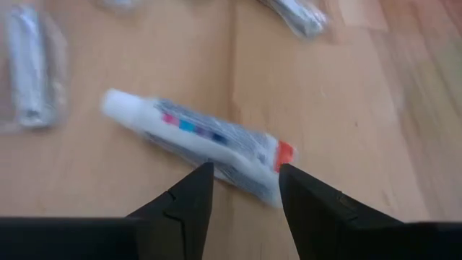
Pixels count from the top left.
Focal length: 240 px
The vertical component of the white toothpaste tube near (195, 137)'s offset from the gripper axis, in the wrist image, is 0.6 in up.
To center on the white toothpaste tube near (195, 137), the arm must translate left.
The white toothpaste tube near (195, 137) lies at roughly 4.3 in from the camera.
